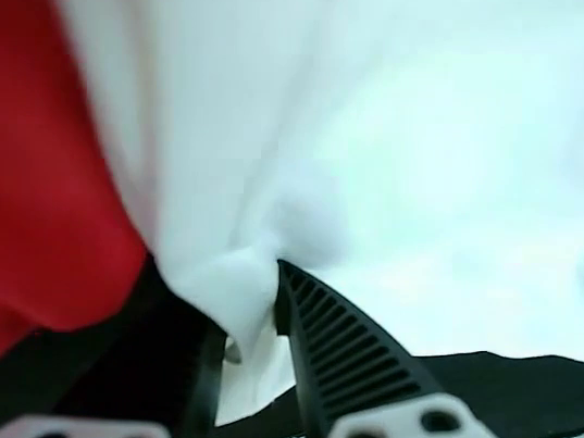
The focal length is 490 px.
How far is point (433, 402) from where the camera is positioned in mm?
105

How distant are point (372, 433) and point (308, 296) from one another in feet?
0.170

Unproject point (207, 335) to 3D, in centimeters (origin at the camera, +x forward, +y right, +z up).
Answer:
(13.4, -2.3, -3.1)

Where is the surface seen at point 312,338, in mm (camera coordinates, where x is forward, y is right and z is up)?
(131, 5, -31)

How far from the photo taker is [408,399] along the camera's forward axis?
11.0 cm

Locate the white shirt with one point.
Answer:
(423, 112)

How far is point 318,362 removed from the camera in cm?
12.3

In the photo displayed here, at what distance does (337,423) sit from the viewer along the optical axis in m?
0.103

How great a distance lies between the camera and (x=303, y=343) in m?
0.129

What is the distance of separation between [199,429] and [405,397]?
0.161ft

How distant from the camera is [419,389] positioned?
0.113 meters

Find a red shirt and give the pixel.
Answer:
(30, 166)

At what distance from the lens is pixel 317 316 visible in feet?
0.455

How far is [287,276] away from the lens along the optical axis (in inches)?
6.29
